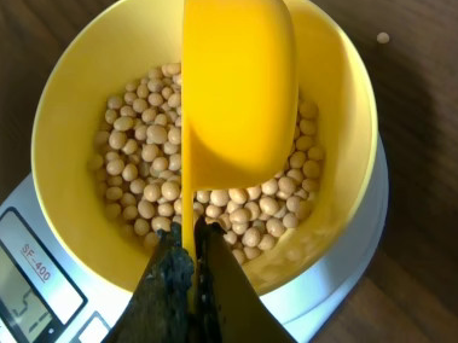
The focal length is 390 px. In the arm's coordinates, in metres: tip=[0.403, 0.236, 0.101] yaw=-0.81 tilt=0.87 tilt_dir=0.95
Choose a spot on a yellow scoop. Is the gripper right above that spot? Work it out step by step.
Yellow scoop: pixel (238, 79)
Where the gripper would land: (228, 284)
Gap right in the picture ≈ 0.018 m
Gap up in the picture ≈ 0.041 m
Picture right, in the arm's axes = (cos(yaw), sin(yaw)) = (cos(-0.81), sin(-0.81)) = (0.689, -0.724)
Picture up, in the arm's axes = (-sin(yaw), cos(yaw)) = (0.724, 0.689)
Move = gap right × picture right + gap up × picture up = 0.018 × (0.689, -0.724) + 0.041 × (0.724, 0.689) = (0.042, 0.015) m
Goal = tip + move = (0.403, 0.236) + (0.042, 0.015) = (0.445, 0.251) m
Length of the move = √(0.042² + 0.015²) = 0.045 m
Lined up (within 0.02 m)? 0.045 ≥ 0.02, so no
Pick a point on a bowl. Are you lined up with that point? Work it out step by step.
Bowl: pixel (69, 126)
Where the gripper would land: (228, 284)
Gap right in the picture ≈ -0.055 m
Gap up in the picture ≈ 0.058 m
Picture right, in the arm's axes = (cos(yaw), sin(yaw)) = (cos(-0.81), sin(-0.81)) = (0.689, -0.724)
Picture up, in the arm's axes = (-sin(yaw), cos(yaw)) = (0.724, 0.689)
Move = gap right × picture right + gap up × picture up = -0.055 × (0.689, -0.724) + 0.058 × (0.724, 0.689) = (0.004, 0.080) m
Goal = tip + move = (0.403, 0.236) + (0.004, 0.080) = (0.407, 0.316) m
Length of the move = √(0.004² + 0.080²) = 0.080 m
Lined up (within 0.02 m)? 0.080 ≥ 0.02, so no
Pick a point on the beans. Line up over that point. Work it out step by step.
Beans: pixel (141, 167)
Where the gripper would land: (228, 284)
Gap right in the picture ≈ -0.029 m
Gap up in the picture ≈ 0.044 m
Picture right, in the arm's axes = (cos(yaw), sin(yaw)) = (cos(-0.81), sin(-0.81)) = (0.689, -0.724)
Picture up, in the arm's axes = (-sin(yaw), cos(yaw)) = (0.724, 0.689)
Move = gap right × picture right + gap up × picture up = -0.029 × (0.689, -0.724) + 0.044 × (0.724, 0.689) = (0.012, 0.051) m
Goal = tip + move = (0.403, 0.236) + (0.012, 0.051) = (0.415, 0.287) m
Length of the move = √(0.012² + 0.051²) = 0.052 m
Lined up before the move (within 0.02 m)? 0.052 ≥ 0.02, so no
